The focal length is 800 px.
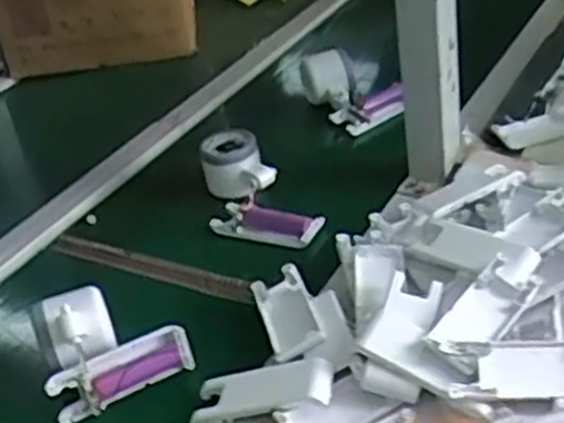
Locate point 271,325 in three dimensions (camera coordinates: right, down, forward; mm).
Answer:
(-8, 87, 612)

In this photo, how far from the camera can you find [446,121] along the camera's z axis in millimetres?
771

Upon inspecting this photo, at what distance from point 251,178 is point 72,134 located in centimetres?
45.5

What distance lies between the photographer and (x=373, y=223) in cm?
68.7

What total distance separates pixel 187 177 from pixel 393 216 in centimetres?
23.0

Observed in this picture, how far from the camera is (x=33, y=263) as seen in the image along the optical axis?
792 mm

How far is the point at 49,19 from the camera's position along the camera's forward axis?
1.092 metres

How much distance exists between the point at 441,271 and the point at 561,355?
0.129 m

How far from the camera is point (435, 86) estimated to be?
756 mm

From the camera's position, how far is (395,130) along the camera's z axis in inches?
32.95

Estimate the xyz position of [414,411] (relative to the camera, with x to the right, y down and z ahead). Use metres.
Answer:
(0.088, 0.132, 0.528)

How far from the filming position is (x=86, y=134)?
1147 mm

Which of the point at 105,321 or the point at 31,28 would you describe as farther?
the point at 31,28

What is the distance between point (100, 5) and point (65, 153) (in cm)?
22.5

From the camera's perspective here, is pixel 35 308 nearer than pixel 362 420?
No

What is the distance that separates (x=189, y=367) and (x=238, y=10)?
0.731 meters

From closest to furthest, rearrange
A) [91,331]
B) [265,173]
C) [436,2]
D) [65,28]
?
[91,331] → [436,2] → [265,173] → [65,28]

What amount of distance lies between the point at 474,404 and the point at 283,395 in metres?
0.128

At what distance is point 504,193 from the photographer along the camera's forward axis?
27.59 inches

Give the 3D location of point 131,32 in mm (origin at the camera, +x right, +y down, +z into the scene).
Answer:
(-207, -247, 1115)

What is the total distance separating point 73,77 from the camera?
1.127m

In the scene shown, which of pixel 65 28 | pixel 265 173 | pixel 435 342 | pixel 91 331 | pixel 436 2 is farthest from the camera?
pixel 65 28

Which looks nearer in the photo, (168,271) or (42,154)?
(168,271)
